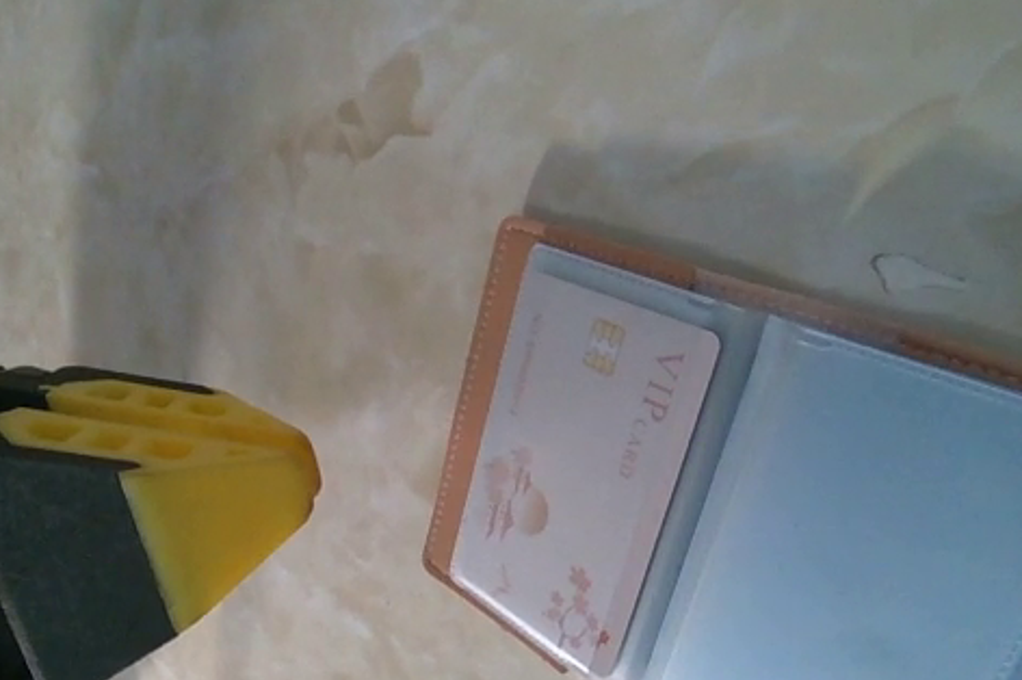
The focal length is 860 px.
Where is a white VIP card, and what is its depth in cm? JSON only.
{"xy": [600, 382], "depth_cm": 19.6}
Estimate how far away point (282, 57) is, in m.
0.295
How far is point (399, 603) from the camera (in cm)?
27.1
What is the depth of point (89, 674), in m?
0.173
